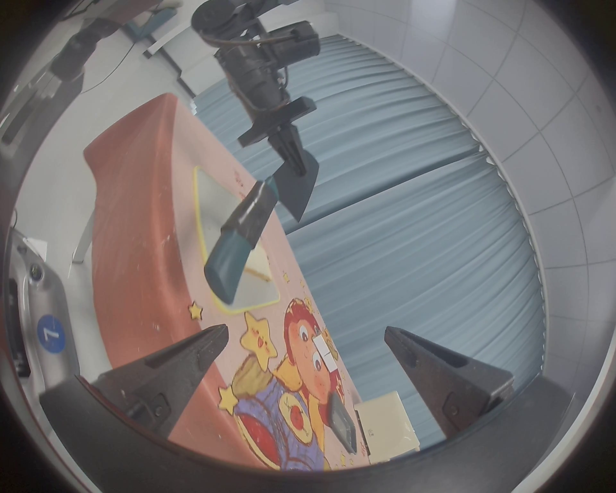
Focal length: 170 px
Need depth of point (312, 215) from the camera. Roughly is fine. Write numbers in words.
One hundred twenty-four centimetres.
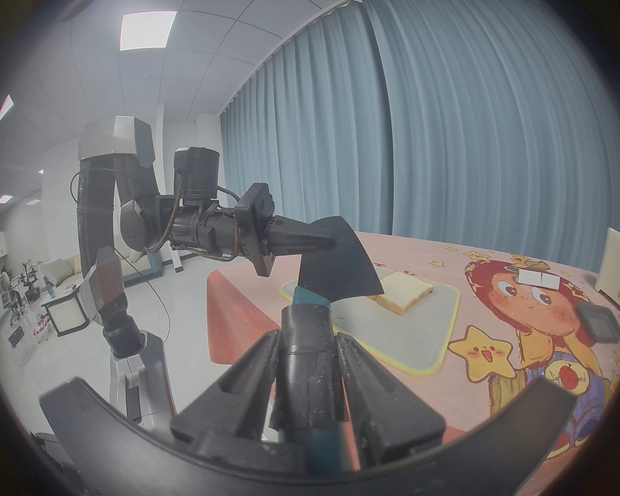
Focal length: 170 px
Need depth of point (252, 130) from the camera. Roughly is fine. Write numbers in words.
One hundred ninety-four centimetres.
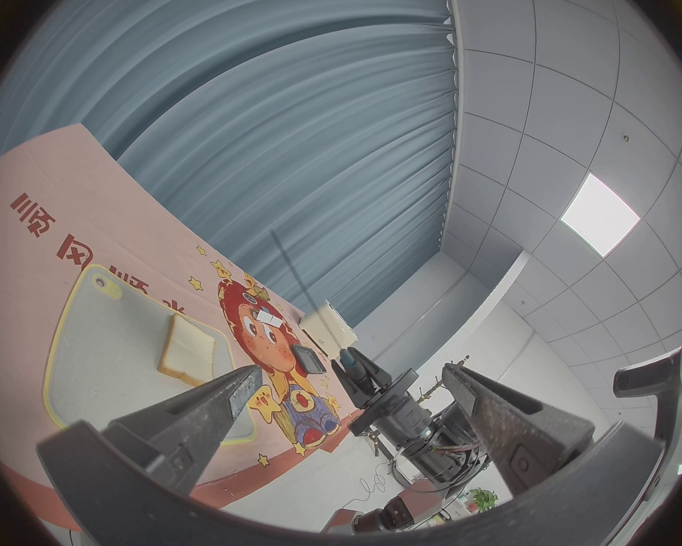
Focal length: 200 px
Need depth of point (203, 192) from the camera. Roughly is fine. Write numbers in words.
Eighty-two centimetres.
